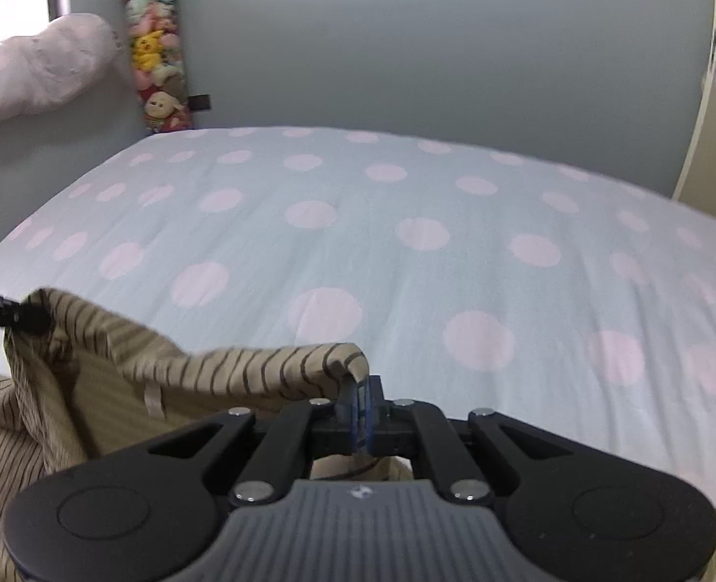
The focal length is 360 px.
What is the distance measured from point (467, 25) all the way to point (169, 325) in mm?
1330

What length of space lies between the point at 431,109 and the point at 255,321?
1229 millimetres

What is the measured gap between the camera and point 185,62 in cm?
143.0

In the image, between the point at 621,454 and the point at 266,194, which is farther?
the point at 266,194

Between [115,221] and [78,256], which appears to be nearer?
[78,256]

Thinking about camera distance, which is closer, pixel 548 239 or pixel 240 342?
pixel 240 342

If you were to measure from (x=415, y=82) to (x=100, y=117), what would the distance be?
138.5 cm

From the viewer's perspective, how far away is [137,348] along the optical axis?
0.223 meters

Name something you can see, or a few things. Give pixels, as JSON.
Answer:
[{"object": "garment", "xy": [211, 363]}]

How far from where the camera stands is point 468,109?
1.219 m

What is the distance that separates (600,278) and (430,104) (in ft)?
3.634

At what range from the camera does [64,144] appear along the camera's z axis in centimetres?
111.2

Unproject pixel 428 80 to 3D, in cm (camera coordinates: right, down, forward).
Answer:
(25.6, -78.4, 120.6)

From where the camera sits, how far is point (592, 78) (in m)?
0.964

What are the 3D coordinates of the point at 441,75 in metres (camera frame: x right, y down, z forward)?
(0.303, -0.796, 1.177)

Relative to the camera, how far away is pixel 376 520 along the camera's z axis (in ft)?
0.161

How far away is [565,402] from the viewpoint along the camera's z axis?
10.67 inches

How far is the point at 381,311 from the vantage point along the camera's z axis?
0.355 meters
